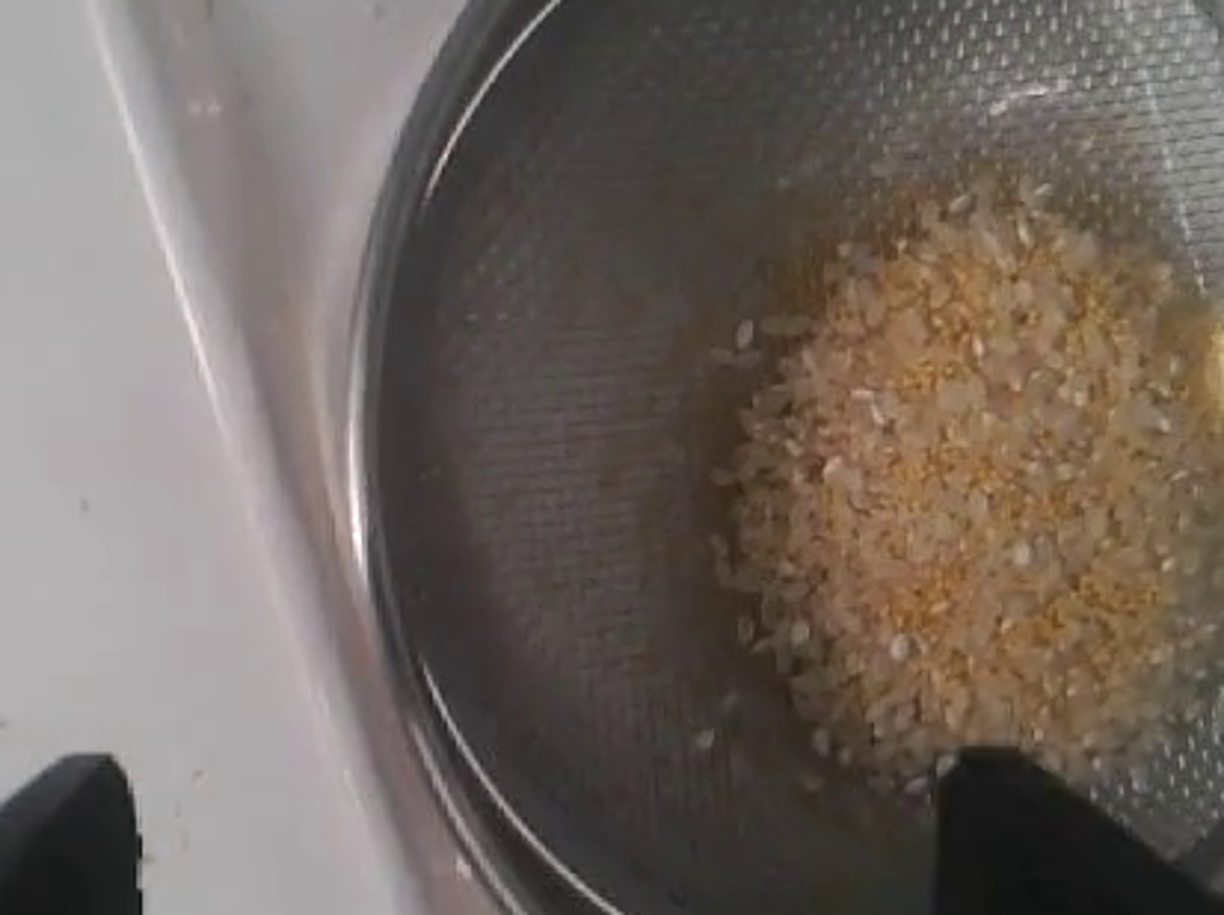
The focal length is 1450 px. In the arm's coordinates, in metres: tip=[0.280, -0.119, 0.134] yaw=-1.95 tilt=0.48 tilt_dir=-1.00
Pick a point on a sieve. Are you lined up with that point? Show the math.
Sieve: at (763, 37)
Going straight down, the gripper lands at: (315, 688)
Gap right in the picture ≈ 0.074 m
Gap up in the picture ≈ 0.108 m
Picture right, in the arm's axes = (cos(yaw), sin(yaw)) = (cos(-1.95), sin(-1.95)) = (-0.370, -0.929)
Picture up, in the arm's axes = (-sin(yaw), cos(yaw)) = (0.929, -0.370)
Move = gap right × picture right + gap up × picture up = 0.074 × (-0.370, -0.929) + 0.108 × (0.929, -0.370) = (0.073, -0.109) m
Target = tip + move = (0.280, -0.119) + (0.073, -0.109) = (0.353, -0.228) m
Length of the move = √(0.073² + (-0.109)²) = 0.131 m
Lined up (within 0.02 m)? 0.131 ≥ 0.02, so no
